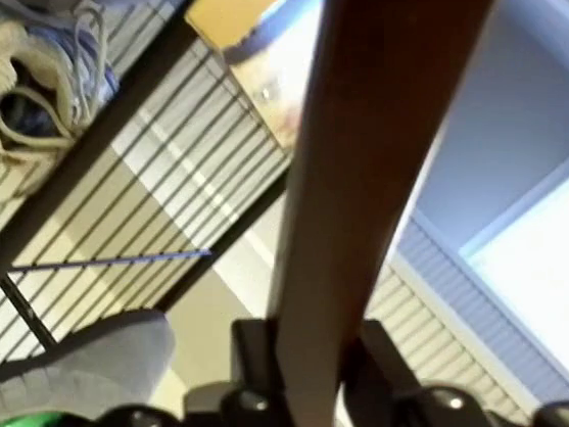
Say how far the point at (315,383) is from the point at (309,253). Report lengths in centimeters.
4.0 cm
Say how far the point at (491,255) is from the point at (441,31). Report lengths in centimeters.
211.4 cm
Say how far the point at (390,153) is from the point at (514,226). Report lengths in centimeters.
209.0 cm
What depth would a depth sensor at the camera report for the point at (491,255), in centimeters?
214.0 cm
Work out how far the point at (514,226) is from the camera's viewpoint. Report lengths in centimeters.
212.0 cm
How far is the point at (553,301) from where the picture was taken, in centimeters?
212.4 cm
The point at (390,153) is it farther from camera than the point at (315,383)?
No
